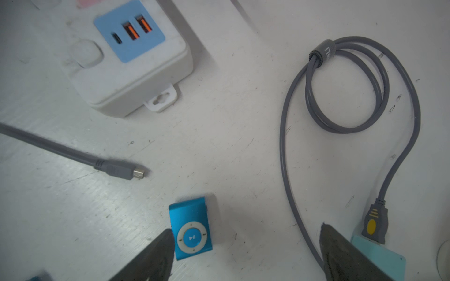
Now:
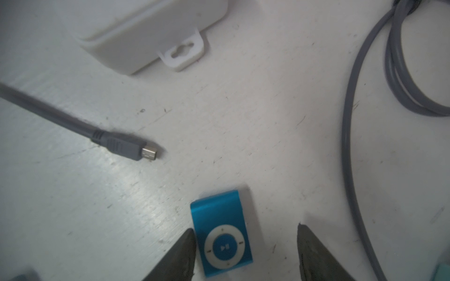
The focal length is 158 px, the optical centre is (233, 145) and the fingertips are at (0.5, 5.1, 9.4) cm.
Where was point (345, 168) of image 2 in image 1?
[281, 173]
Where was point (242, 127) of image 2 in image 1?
[208, 149]
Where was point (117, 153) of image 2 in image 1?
[114, 175]
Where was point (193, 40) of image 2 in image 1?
[169, 91]
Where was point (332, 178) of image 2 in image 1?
[275, 181]
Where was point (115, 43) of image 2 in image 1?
[114, 102]
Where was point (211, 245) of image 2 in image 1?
[182, 236]
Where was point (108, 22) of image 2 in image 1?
[111, 92]
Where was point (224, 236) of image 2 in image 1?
[192, 229]
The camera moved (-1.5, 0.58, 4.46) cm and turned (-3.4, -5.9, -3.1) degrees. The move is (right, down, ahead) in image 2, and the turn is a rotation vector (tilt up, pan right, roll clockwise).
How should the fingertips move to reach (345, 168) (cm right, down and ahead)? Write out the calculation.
Same point in image 1: (281, 173)
Lens distortion: small
Corrected for the turn = (281, 173) rotated by (3.4, 5.9, 3.1) degrees = (297, 167)
Parallax in x = 297 - 345 = -48 px
Pixels from centre = 297 - 233 = 64 px
Depth = (focal length × move right - pixels from centre × move ahead) / parallax = (158 × (-1.5) - 64 × 4.46) / (-48) = (-237 - 285.44) / (-48) = -522.44 / (-48) = 10.9 cm
Right of the camera ≈ 7.7 cm
Down from the camera ≈ 1.4 cm
Offset = (right, down, depth) - fingertips = (7.7, 1.4, 10.9) - (0.5, 5.1, 9.4) = (7.2, -3.7, 1.5) cm
Would closing now pinch that exact spot? no
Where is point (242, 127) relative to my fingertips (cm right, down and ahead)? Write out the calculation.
Same point in image 1: (208, 149)
Lens distortion: small
Corrected for the turn = (208, 149) rotated by (3.4, 5.9, 3.1) degrees = (225, 139)
Parallax in x = 225 - 242 = -17 px
Pixels from centre = 225 - 233 = -8 px
Depth = (focal length × move right - pixels from centre × move ahead) / parallax = (158 × (-1.5) - (-8) × 4.46) / (-17) = (-237 - (-35.68)) / (-17) = -201.32 / (-17) = 11.8 cm
Right of the camera = (x - centre x) × depth / focal length = (242 - 233) × 11.8 / 158 = 0.7 cm
Down from the camera = (y - centre y) × depth / focal length = (127 - 145) × 11.8 / 158 = -1.3 cm
Offset = (right, down, depth) - fingertips = (0.7, -1.3, 11.8) - (0.5, 5.1, 9.4) = (0.2, -6.4, 2.4) cm
Would closing now pinch that exact spot? no
